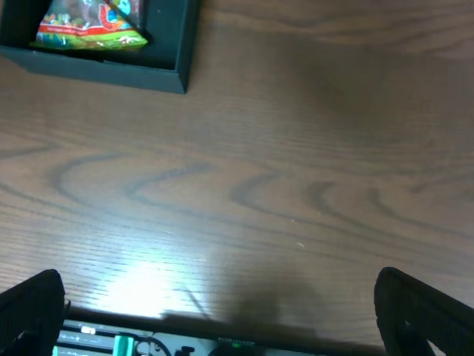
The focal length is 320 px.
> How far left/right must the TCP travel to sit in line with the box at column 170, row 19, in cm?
6.0 cm left
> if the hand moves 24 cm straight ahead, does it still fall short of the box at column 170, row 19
yes
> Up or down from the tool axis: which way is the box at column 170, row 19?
up
